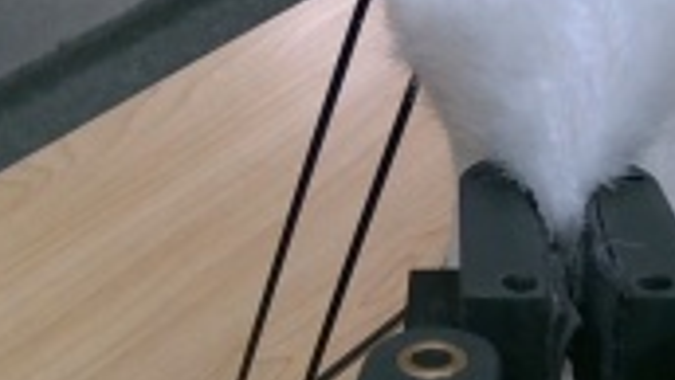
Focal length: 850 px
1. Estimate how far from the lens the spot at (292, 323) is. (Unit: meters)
Somewhere near 0.378 meters.
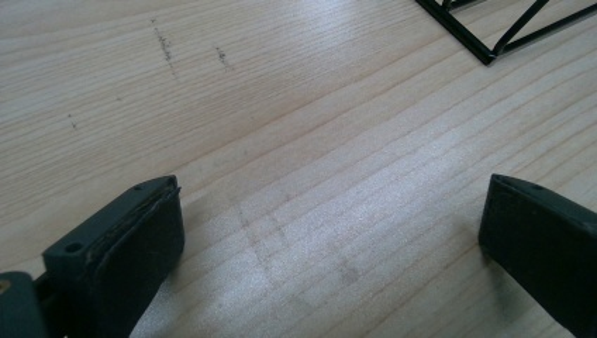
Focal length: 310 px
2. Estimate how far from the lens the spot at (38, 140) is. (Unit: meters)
Somewhere near 0.117 meters.
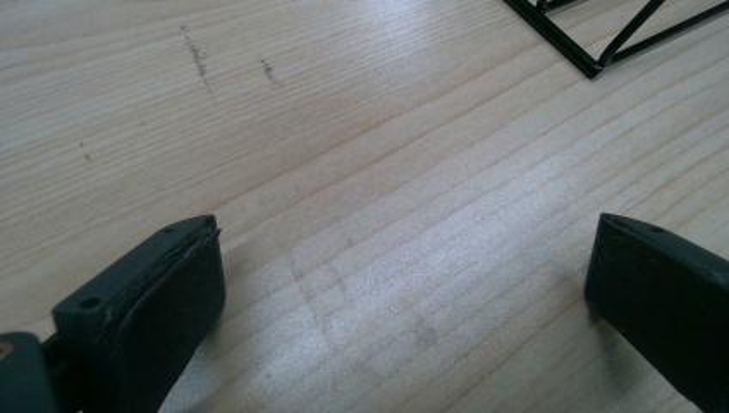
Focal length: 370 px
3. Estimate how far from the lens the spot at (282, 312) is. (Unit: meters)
Somewhere near 0.097 meters.
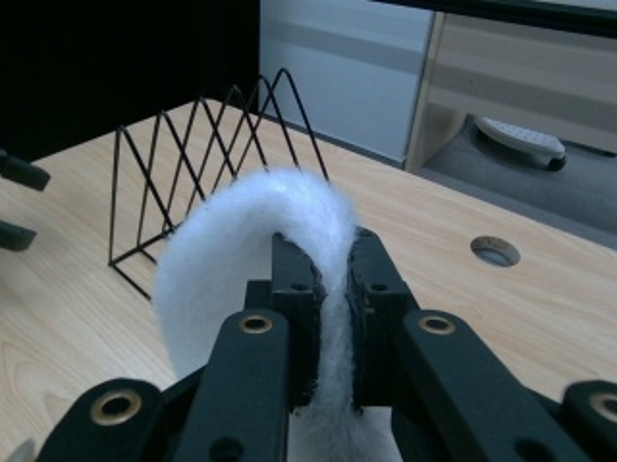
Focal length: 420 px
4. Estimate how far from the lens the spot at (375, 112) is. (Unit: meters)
Somewhere near 1.580 meters.
